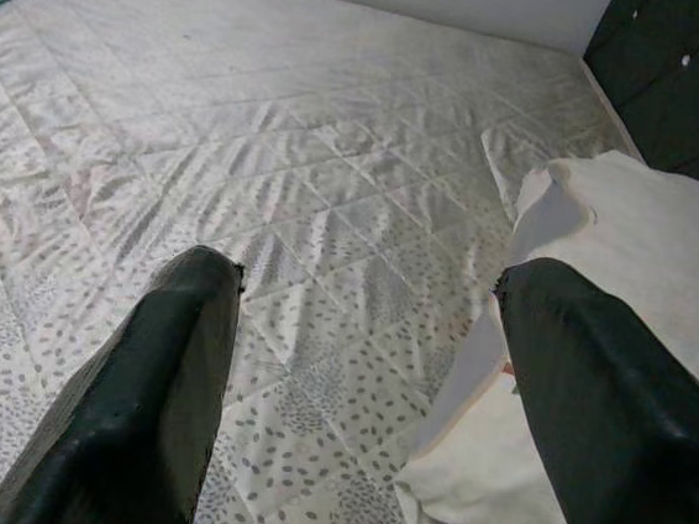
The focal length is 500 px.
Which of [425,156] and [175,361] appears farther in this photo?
[425,156]

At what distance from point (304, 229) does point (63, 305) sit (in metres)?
0.28

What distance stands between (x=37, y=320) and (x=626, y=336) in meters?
0.52

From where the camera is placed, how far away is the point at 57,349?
1.489 feet

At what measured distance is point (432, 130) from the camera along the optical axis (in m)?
0.87

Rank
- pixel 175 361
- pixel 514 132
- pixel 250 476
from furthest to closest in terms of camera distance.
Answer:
pixel 514 132, pixel 250 476, pixel 175 361

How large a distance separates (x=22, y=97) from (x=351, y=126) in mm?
492

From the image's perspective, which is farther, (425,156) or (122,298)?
(425,156)

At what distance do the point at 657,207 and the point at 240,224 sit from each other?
0.47 meters

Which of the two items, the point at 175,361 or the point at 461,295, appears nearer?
the point at 175,361

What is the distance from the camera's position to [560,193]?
1.970ft

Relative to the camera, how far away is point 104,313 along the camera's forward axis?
0.49 m

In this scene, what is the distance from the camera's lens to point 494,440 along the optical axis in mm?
375

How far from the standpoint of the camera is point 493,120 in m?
0.94

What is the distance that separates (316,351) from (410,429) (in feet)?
0.39

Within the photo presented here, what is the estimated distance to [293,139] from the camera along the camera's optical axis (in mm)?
763

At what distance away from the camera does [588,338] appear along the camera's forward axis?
7.3 centimetres

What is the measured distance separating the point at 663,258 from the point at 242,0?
101.1 cm

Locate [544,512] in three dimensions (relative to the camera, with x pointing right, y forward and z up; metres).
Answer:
(0.131, 0.345, -0.169)

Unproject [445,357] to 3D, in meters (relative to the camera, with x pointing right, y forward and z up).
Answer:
(0.102, 0.541, -0.103)

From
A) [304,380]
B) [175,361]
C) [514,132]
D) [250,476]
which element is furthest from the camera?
[514,132]

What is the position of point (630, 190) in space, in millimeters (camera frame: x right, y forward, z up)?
(315, 569, 80)

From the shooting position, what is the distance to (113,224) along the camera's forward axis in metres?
0.57
